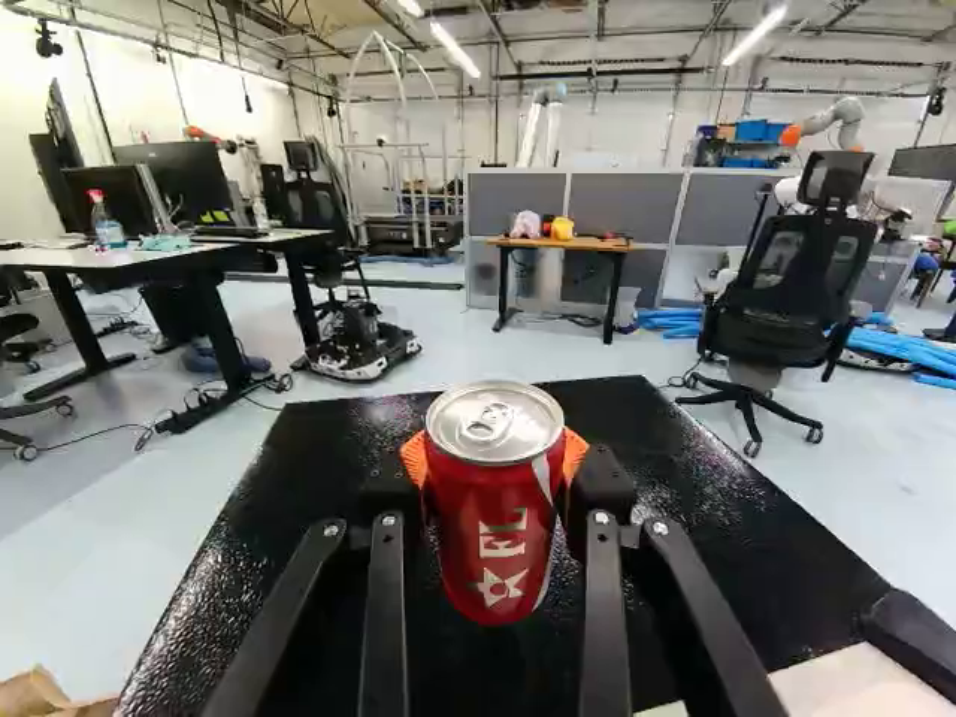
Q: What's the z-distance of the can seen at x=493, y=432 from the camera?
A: 13.9 centimeters.
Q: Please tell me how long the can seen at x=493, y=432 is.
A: around 11.5 centimeters
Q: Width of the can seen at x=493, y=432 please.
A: 5.0 centimeters wide.
